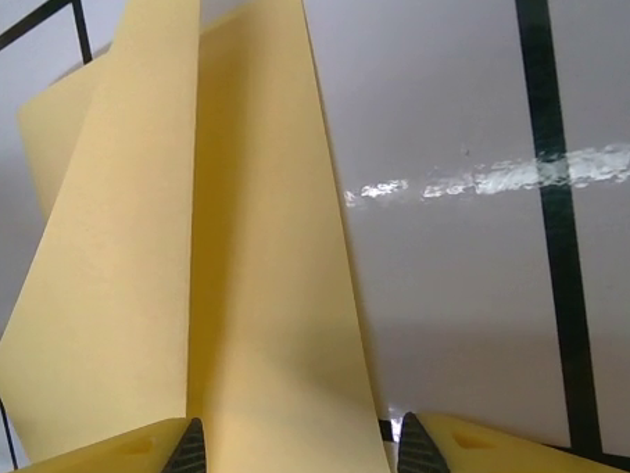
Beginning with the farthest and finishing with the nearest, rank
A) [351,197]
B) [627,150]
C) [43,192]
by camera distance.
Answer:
[43,192] > [351,197] > [627,150]

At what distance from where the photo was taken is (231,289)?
0.373ft

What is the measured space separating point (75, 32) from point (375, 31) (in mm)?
83

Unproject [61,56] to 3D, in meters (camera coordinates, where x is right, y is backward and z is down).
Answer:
(-0.064, -0.136, -0.046)

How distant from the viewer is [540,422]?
0.266ft

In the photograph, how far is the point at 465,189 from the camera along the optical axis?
0.267 ft

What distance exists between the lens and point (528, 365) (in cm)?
8.1

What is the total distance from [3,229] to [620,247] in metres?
0.173

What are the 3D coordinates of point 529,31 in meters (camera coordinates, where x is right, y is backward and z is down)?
(0.028, -0.073, -0.027)

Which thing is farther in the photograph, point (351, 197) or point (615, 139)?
point (351, 197)

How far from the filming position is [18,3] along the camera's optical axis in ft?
0.470

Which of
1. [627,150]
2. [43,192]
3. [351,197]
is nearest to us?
[627,150]

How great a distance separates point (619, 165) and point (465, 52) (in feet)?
0.083

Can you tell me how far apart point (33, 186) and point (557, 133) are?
140 millimetres

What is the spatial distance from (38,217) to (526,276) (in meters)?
0.137

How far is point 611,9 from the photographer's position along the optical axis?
0.220ft

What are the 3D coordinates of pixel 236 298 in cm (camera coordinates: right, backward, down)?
(-1.6, -11.3, 1.3)

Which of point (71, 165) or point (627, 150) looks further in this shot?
point (71, 165)

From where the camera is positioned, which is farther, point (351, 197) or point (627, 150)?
point (351, 197)

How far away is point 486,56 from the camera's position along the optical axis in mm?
76

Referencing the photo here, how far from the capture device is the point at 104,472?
0.069 m

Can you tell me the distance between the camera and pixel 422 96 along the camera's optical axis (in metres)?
0.083
